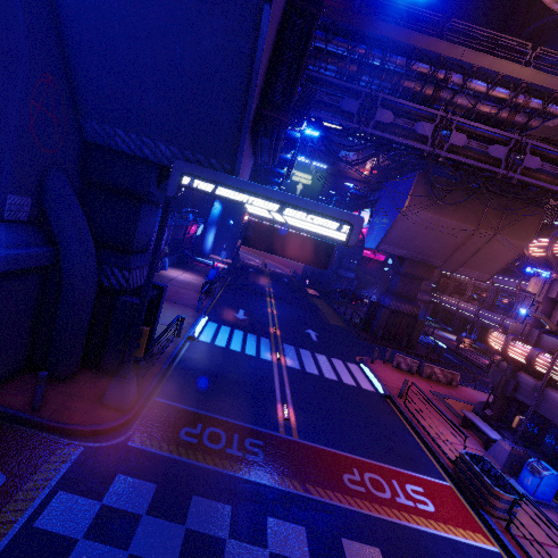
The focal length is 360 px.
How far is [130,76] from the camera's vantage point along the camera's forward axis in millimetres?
9461

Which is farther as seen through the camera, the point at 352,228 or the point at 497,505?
the point at 497,505

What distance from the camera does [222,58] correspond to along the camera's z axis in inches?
347

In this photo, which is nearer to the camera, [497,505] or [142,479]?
[142,479]

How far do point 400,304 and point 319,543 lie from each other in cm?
2703

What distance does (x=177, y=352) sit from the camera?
1584cm

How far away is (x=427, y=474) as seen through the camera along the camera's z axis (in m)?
12.8

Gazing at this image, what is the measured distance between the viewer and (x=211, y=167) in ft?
36.9

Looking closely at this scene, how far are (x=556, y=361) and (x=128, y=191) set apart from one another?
1687cm

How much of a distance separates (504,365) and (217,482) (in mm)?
15557

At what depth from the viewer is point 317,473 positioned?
10681 millimetres

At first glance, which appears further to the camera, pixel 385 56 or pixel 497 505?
pixel 385 56

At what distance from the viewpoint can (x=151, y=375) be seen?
12734 mm

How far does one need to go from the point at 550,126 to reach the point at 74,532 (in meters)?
18.7

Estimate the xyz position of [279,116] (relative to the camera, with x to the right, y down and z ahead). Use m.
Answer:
(-0.06, -4.67, 10.77)

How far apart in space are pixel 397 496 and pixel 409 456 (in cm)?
302

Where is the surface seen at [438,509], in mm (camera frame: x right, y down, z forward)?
(4679, 6881, 10949)

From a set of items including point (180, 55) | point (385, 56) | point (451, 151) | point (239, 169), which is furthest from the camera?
point (451, 151)

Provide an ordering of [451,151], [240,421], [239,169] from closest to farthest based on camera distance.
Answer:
[239,169], [240,421], [451,151]

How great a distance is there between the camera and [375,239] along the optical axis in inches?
1291

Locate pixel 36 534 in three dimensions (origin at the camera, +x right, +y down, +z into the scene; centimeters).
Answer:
(-437, 462, 600)

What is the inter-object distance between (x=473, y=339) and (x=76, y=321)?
50.2 metres

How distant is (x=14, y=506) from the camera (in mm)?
6351
